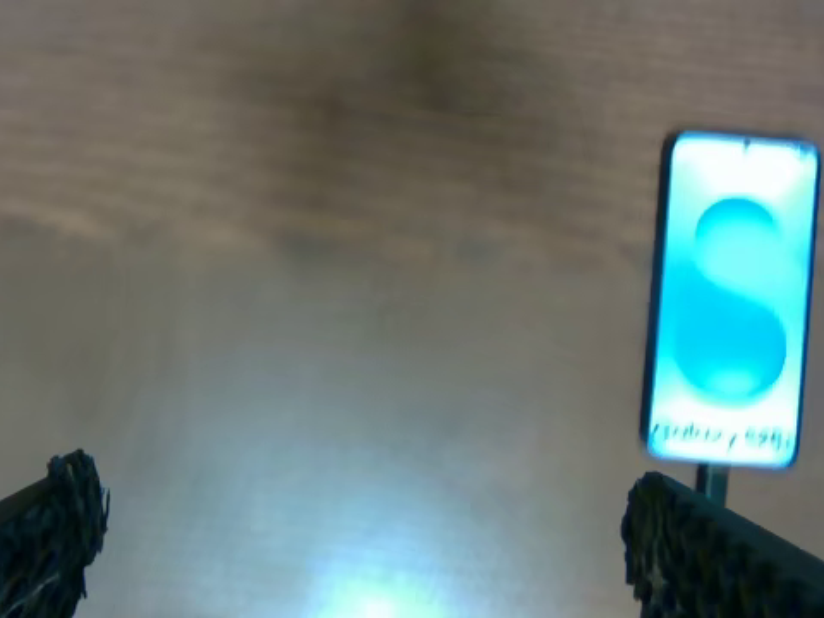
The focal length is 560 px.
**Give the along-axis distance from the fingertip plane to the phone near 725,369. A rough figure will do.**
approx. 16 cm

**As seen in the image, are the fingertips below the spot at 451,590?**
no

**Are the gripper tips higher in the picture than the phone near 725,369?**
no

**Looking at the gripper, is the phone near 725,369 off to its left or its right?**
right

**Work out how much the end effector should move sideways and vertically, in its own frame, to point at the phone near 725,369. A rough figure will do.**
17 cm to the right; 7 cm down

